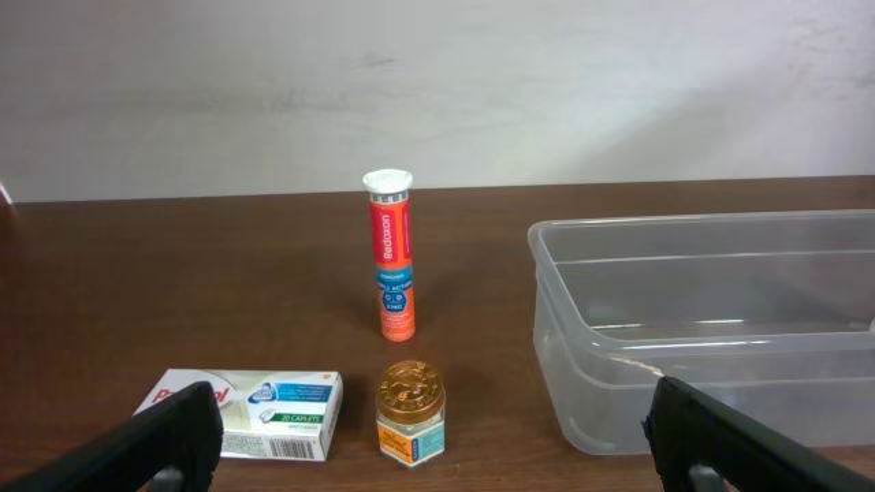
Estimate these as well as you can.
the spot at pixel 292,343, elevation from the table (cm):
0.0
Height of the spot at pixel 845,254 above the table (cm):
6.9
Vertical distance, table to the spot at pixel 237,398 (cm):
2.9
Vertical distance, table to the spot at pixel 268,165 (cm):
4.0
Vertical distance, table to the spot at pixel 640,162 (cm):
2.9
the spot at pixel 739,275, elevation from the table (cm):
5.1
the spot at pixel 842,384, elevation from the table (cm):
6.7
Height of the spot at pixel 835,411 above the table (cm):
4.3
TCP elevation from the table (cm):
16.8
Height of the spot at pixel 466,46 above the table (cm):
18.3
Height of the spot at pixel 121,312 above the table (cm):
0.0
